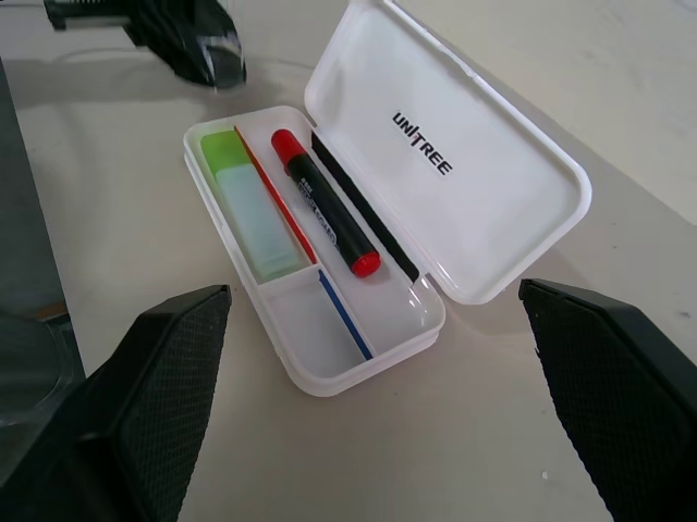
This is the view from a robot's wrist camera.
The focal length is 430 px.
The black-barrelled red marker at (322,215) appears at a camera distance of 0.26 m.
Weighing pixel (269,312) against pixel (37,156) for camera distance, the nearer is pixel (269,312).
The depth at pixel (124,263) is 0.24 m.
